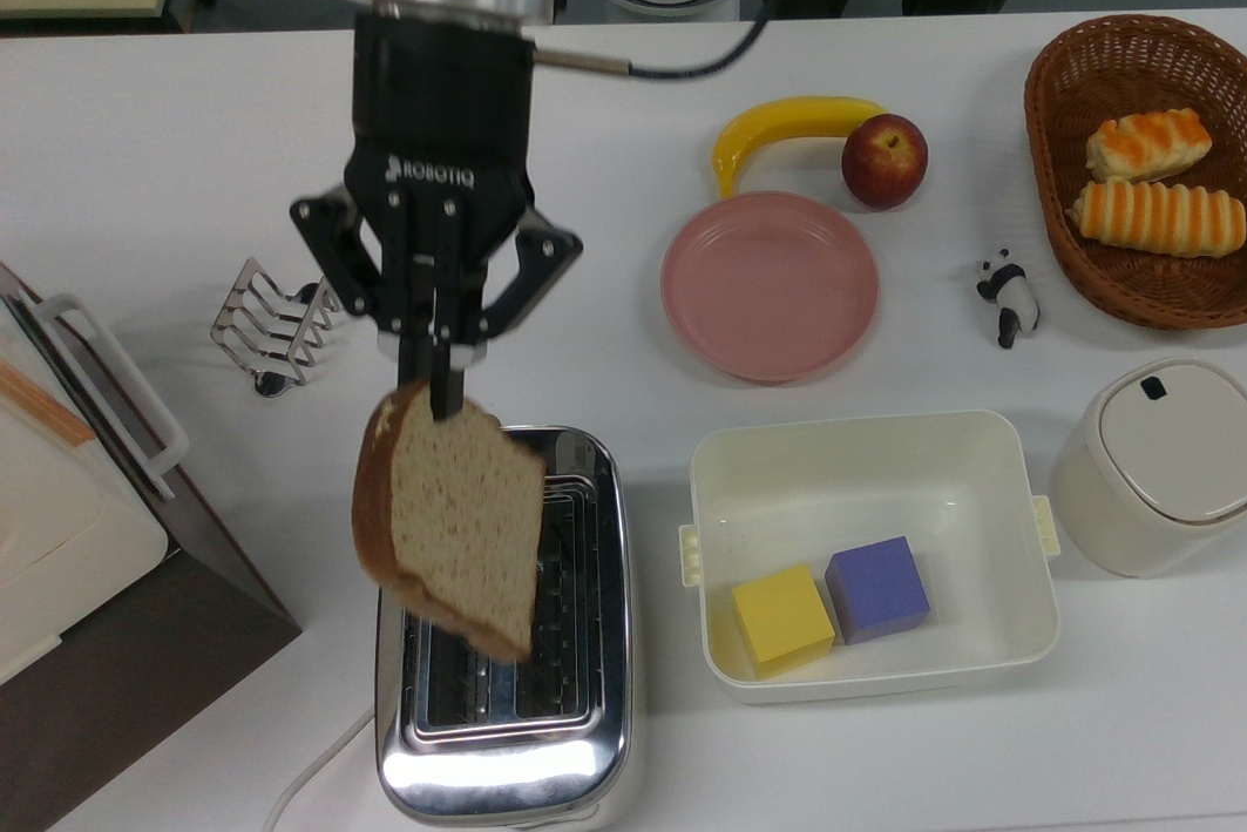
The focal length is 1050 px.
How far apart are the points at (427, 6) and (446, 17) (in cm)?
0.8
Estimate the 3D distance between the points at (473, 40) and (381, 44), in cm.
3.7
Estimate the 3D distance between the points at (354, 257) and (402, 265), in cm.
3.2
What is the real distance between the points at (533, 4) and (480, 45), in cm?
2.9
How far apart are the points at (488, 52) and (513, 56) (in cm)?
1.3
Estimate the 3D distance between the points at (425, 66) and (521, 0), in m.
0.05
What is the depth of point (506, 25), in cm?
43.7
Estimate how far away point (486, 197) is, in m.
0.46
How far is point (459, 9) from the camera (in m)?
0.42
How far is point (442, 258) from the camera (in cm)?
45.9
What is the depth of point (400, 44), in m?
0.42
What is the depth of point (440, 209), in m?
0.45
